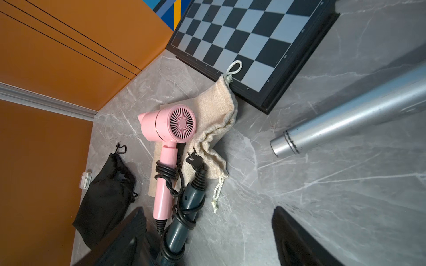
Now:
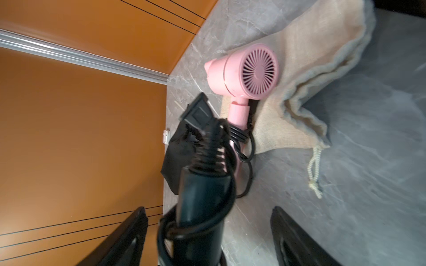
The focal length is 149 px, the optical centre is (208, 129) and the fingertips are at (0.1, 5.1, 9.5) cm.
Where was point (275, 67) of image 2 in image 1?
[193, 120]
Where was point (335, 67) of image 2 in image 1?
[224, 124]
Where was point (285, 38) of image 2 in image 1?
[198, 103]
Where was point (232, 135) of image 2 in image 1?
[164, 174]
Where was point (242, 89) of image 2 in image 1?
[170, 135]
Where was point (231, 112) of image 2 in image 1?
[162, 154]
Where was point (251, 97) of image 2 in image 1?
[178, 141]
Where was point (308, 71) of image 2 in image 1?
[212, 125]
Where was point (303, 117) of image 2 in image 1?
[211, 154]
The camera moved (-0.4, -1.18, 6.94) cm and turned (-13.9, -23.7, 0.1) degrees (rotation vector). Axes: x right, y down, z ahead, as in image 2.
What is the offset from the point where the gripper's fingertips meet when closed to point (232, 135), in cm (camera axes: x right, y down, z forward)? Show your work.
Match in image 1: (164, 174)
Lens distortion: small
Without the rotation = (164, 174) rotated by (13.9, 23.7, -0.1) degrees = (228, 135)
Disparity in x = 228 - 232 = -4 px, too small to triangulate
Depth by eye ≈ 22.6 cm
Right of the camera = (x - centre x) · depth / focal length = (232 - 208) · 22.6 / 149 = 3.6 cm
Down from the camera = (y - centre y) · depth / focal length = (135 - 129) · 22.6 / 149 = 0.9 cm
From the fingertips = (right, down, depth) - fingertips = (3.6, 0.9, 22.6) - (0.1, 5.1, 9.5) = (3.5, -4.2, 13.1) cm
Between the fingers? no
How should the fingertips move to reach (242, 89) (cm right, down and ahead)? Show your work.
Match in image 1: (170, 135)
Lens distortion: small
Without the rotation = (170, 135) rotated by (13.9, 23.7, -0.1) degrees = (233, 98)
Disparity in x = 233 - 242 = -9 px, too small to triangulate
Depth by eye ≈ 19.4 cm
Right of the camera ≈ 4.5 cm
Down from the camera ≈ -4.9 cm
From the fingertips = (right, down, depth) - fingertips = (4.5, -4.9, 19.4) - (0.1, 5.1, 9.5) = (4.4, -10.0, 9.9) cm
Between the fingers? no
